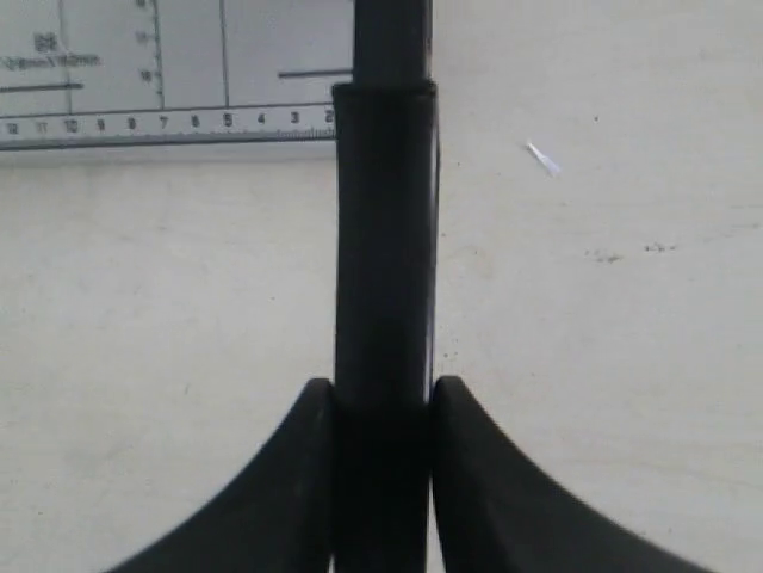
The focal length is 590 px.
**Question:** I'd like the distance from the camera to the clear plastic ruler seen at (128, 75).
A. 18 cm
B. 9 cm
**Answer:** A. 18 cm

